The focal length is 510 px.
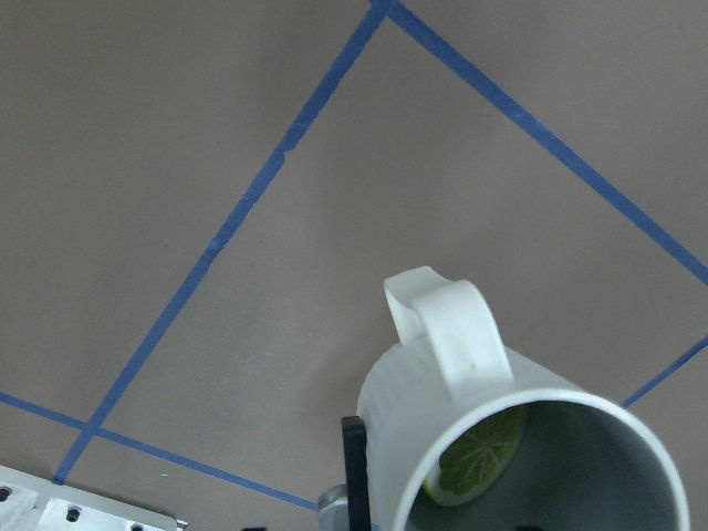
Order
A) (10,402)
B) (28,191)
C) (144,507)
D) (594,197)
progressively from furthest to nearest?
(144,507) → (10,402) → (594,197) → (28,191)

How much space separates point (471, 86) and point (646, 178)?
0.14 meters

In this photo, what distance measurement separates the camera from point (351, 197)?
1.095ft

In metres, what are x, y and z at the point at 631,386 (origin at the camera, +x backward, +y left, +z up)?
(-0.441, -0.237, -0.101)

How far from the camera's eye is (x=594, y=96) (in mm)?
320

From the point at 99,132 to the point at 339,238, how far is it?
158 mm

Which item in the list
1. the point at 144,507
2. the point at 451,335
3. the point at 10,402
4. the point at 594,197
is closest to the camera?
the point at 451,335

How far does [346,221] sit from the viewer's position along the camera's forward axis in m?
0.34

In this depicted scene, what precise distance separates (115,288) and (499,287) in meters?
0.27

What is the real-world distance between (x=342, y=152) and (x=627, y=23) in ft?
0.61

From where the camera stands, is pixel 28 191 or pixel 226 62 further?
pixel 28 191

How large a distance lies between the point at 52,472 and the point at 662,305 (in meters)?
0.51

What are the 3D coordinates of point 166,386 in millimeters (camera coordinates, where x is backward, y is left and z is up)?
(-388, 142, -89)

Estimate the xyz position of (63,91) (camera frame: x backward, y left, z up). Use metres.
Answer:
(-0.291, 0.165, 0.101)

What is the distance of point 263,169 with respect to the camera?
1.053 ft

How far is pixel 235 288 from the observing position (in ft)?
1.17

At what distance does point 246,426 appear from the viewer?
415 millimetres

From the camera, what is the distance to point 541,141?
1.080ft

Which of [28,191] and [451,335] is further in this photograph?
[28,191]

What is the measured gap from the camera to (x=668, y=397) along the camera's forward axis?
0.45 meters

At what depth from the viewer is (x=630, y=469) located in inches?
5.37

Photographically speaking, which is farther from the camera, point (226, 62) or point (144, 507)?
point (144, 507)

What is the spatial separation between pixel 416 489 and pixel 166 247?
26.1cm
